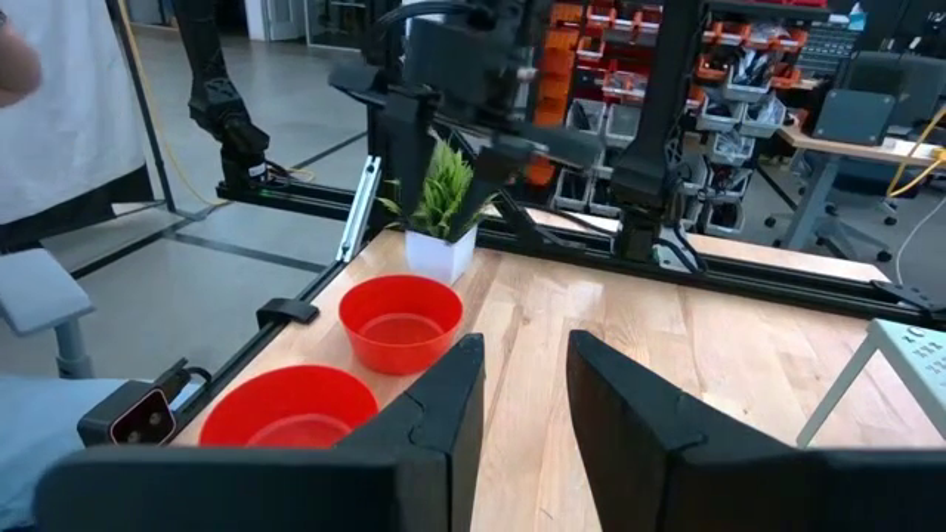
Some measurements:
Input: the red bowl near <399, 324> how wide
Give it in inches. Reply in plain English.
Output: The red bowl near <399, 324> measures 4.4 inches across.
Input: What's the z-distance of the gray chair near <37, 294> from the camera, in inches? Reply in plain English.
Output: The range from the camera to the gray chair near <37, 294> is 29.2 inches.
